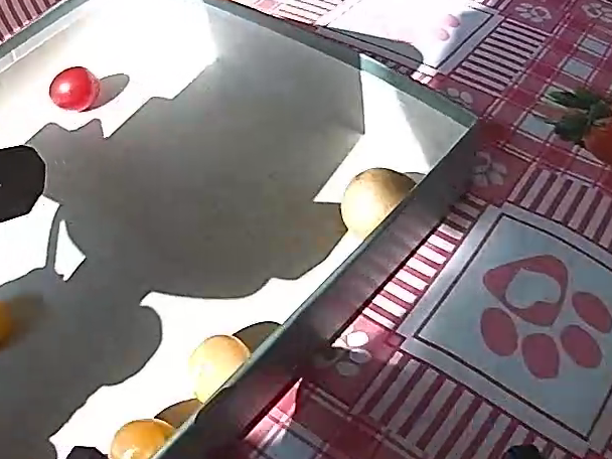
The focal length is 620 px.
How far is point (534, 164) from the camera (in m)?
0.225
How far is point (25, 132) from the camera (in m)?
0.257
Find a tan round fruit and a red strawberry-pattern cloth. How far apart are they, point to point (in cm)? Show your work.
Tan round fruit: at (375, 192), depth ≈ 19.5 cm
Red strawberry-pattern cloth: at (582, 310), depth ≈ 18.9 cm
Difference across the image ≈ 7.8 cm
Depth difference = 19.5 - 18.9 = 0.6 cm
Straight-line distance = √(difference across the image² + depth difference²) = √(7.8² + 0.6²) = 7.8 cm
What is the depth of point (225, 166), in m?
0.233
